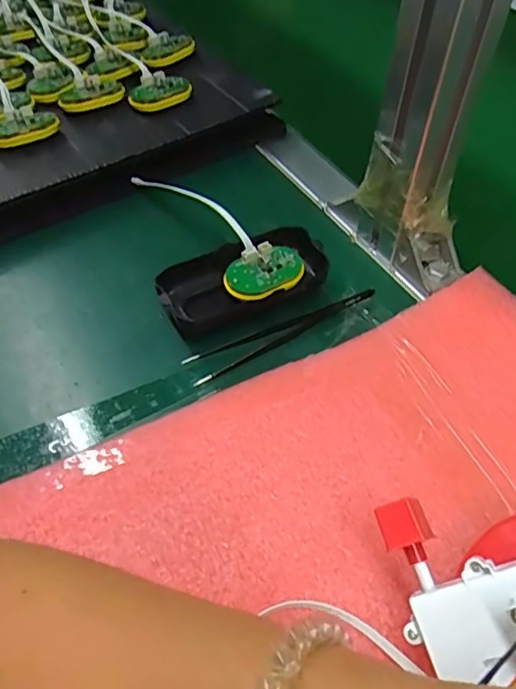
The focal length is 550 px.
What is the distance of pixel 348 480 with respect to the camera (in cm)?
28.2

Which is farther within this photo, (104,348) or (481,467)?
(104,348)

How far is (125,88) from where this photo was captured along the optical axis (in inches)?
17.91

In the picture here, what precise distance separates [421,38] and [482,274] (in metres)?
0.152

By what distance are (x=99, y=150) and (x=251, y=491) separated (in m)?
0.291

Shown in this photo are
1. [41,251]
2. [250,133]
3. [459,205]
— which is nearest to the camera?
[41,251]

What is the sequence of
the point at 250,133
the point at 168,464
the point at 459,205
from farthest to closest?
the point at 459,205 → the point at 250,133 → the point at 168,464

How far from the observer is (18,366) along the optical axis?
13.36 inches

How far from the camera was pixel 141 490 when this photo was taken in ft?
0.915

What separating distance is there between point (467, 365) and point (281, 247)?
142mm

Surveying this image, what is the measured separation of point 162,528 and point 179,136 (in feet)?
1.005

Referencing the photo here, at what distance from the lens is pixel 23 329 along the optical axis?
1.161ft

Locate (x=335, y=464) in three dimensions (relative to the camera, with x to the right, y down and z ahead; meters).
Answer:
(0.040, 0.063, 0.288)

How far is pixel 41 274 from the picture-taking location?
0.387m

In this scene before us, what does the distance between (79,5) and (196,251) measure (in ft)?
1.069

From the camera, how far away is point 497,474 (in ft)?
0.946

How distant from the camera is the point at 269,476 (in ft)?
0.929

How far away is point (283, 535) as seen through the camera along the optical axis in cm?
26.6

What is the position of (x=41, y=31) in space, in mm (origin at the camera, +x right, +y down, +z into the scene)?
(-197, -284, 500)

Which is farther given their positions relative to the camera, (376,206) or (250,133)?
(250,133)

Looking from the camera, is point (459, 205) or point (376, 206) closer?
point (376, 206)

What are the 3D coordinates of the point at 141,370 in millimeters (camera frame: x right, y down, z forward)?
(-71, 16, 338)

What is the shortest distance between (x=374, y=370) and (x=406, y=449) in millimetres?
52
